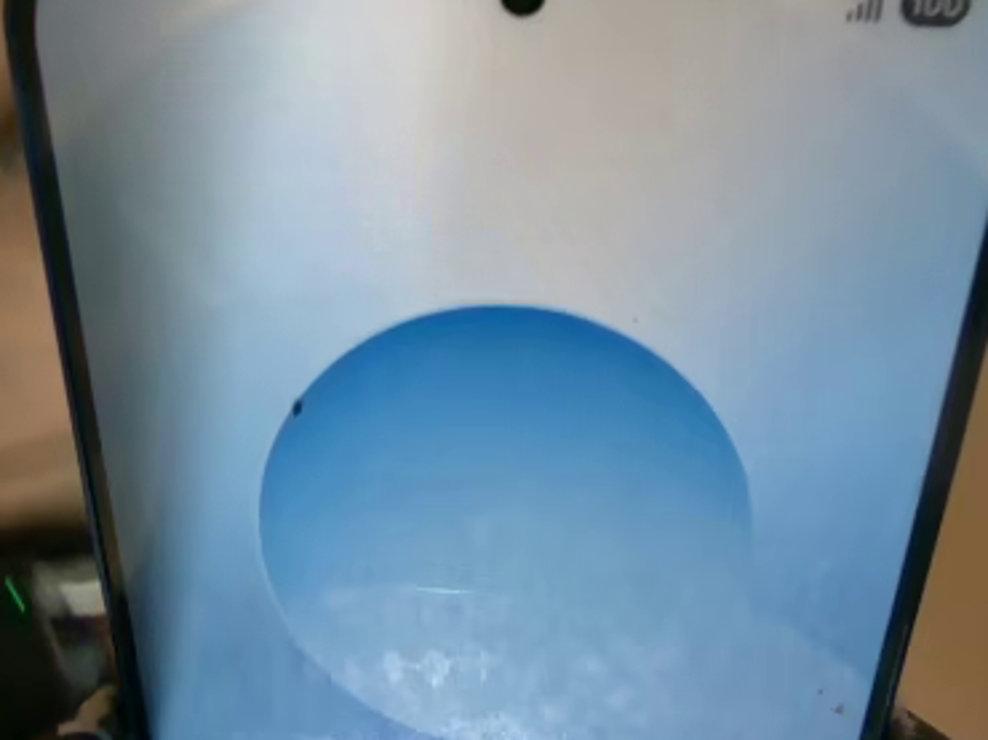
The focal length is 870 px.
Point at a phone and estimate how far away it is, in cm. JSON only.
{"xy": [530, 239], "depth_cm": 6.7}
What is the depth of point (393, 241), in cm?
6.8
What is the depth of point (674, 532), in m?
0.077
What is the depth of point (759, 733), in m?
0.085
